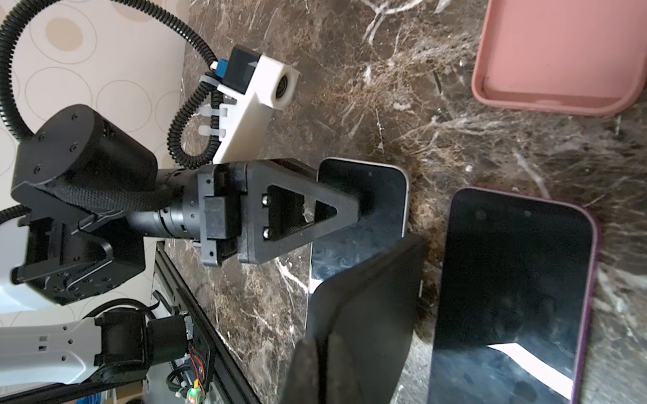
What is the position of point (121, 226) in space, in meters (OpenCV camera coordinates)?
(-0.163, 0.018, 0.273)

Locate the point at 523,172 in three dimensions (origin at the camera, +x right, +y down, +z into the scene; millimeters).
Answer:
(107, -15, 178)

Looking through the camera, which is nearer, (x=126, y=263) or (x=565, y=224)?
(x=565, y=224)

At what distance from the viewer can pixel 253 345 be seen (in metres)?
0.420

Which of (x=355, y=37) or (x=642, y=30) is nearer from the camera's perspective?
(x=642, y=30)

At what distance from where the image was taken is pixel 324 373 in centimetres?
8.5

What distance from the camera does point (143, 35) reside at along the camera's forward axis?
2.292 ft

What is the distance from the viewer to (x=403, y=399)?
24.3 cm

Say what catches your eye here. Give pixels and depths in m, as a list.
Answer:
- purple phone (513, 319): 0.176 m

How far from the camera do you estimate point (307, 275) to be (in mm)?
332

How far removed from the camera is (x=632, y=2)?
0.138 m

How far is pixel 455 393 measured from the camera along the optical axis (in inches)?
8.04

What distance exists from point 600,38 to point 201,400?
56.2cm

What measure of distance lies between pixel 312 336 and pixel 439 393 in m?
0.155

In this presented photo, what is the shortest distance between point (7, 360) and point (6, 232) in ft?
0.706

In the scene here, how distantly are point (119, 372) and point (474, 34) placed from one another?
0.567 meters

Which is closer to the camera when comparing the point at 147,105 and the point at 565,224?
the point at 565,224

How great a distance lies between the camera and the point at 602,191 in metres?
0.152
